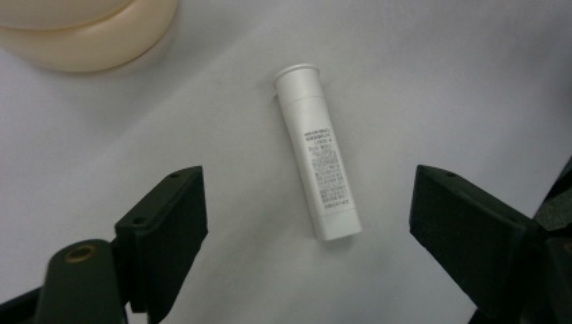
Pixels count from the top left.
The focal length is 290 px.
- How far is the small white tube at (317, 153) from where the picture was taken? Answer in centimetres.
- 14.5 cm
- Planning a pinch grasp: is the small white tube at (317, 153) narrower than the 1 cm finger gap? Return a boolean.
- false
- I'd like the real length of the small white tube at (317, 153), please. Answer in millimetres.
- 91 mm
